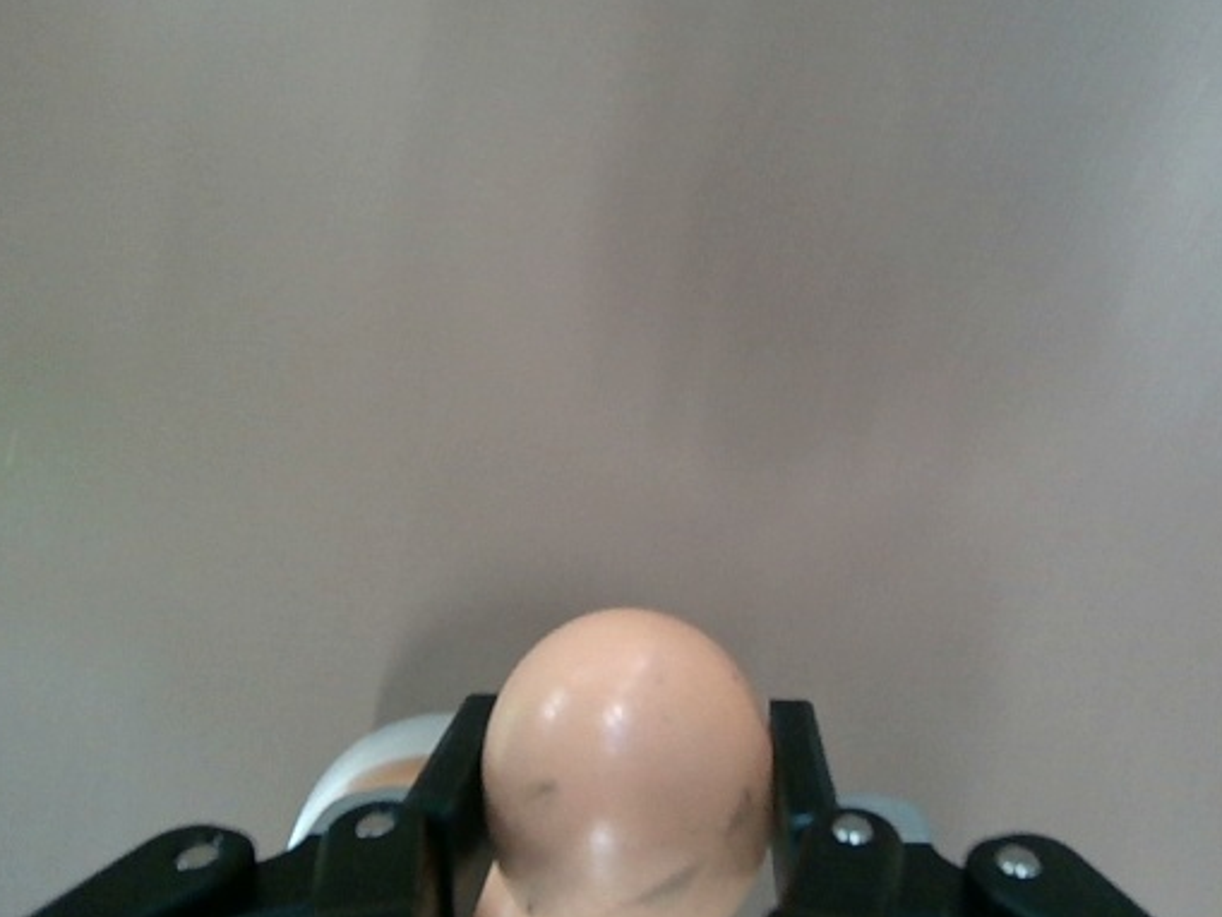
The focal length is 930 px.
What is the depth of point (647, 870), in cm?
12.4
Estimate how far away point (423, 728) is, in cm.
24.2
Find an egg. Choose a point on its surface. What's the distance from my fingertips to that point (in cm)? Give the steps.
Where the fingertips would meet: pixel (643, 750), depth ~ 16.4 cm
Egg: pixel (627, 766), depth ~ 12.5 cm
Forward = object depth - fingertip depth = 12.5 - 16.4 = -3.9 cm
Right of the fingertips ~ 0.0 cm
Down from the fingertips ~ -1.2 cm
Total distance = sqrt(forward**2 + right**2 + down**2) = sqrt((-3.9)**2 + 0.0**2 + (-1.2)**2) = 4.1 cm
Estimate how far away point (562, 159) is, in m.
0.279
